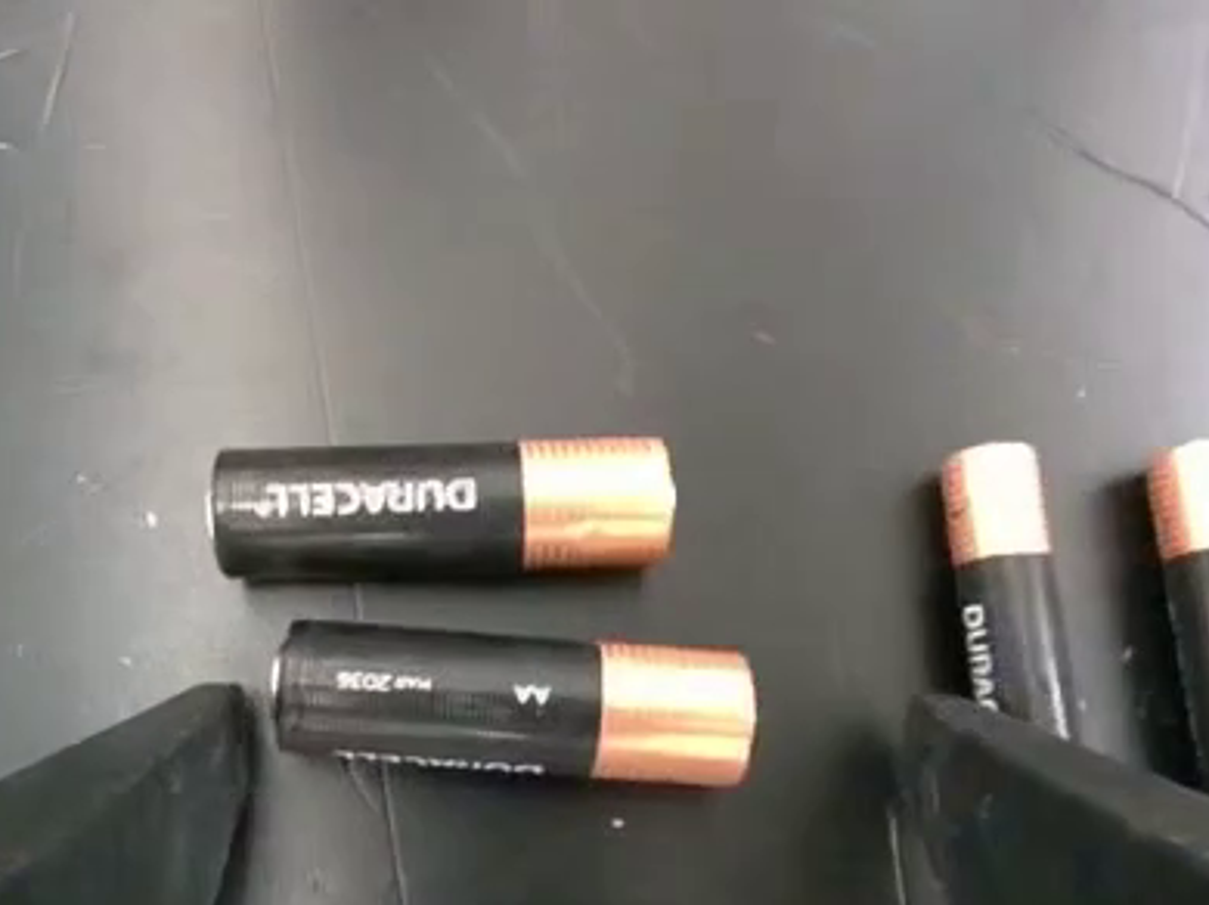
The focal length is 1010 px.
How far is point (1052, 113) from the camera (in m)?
0.14
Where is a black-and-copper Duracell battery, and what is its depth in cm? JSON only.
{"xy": [392, 695], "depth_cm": 11.0}
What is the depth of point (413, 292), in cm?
13.1
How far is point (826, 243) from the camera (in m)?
0.14
